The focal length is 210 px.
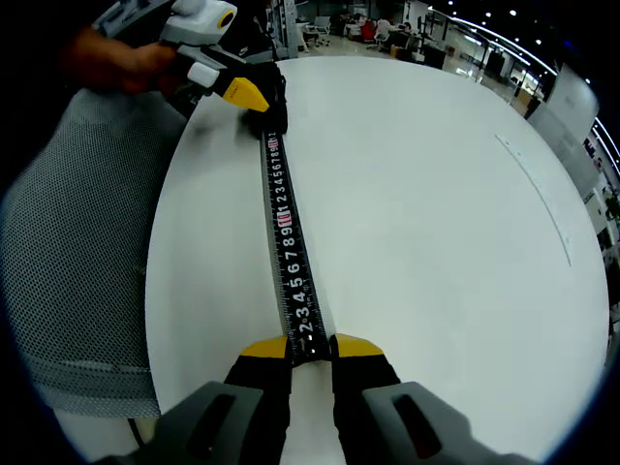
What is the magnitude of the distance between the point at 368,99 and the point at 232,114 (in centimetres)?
22.1

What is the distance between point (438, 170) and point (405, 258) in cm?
12.6

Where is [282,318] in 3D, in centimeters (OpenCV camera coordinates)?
(-2.2, 5.5, 13.5)

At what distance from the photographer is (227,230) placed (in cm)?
16.8

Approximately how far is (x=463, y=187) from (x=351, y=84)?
0.912 ft

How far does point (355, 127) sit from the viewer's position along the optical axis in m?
0.229

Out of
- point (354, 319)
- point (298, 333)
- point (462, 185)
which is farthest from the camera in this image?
point (462, 185)

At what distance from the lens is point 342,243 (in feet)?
0.521

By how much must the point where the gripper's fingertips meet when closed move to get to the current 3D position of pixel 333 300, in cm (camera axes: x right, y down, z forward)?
(1.0, -1.9, 1.4)

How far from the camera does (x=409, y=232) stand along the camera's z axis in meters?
0.161

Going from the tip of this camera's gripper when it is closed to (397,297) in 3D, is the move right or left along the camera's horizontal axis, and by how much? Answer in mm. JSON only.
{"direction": "right", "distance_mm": 58}

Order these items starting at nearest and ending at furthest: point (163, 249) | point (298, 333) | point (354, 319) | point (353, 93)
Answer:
point (298, 333) → point (354, 319) → point (163, 249) → point (353, 93)

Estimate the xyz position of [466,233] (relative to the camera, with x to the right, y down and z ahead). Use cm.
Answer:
(14.8, -0.5, 15.8)

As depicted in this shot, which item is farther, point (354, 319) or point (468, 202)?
point (468, 202)

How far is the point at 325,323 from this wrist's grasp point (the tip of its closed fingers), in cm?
0.9

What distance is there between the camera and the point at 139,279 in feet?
0.511

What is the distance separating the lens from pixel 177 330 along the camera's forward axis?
5.07 inches

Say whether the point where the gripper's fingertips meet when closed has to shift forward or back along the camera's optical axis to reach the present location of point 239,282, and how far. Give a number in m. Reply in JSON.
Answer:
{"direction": "forward", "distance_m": 0.022}

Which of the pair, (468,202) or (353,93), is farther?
(353,93)

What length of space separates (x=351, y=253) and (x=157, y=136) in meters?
0.339

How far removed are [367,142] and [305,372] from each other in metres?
0.234

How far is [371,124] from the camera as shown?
0.232m

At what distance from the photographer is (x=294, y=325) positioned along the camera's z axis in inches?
4.59

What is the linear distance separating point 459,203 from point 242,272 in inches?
8.63

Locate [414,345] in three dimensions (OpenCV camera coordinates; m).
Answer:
(0.073, 0.077, 0.121)

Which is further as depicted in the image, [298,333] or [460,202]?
[460,202]

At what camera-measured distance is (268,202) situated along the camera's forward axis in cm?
16.7
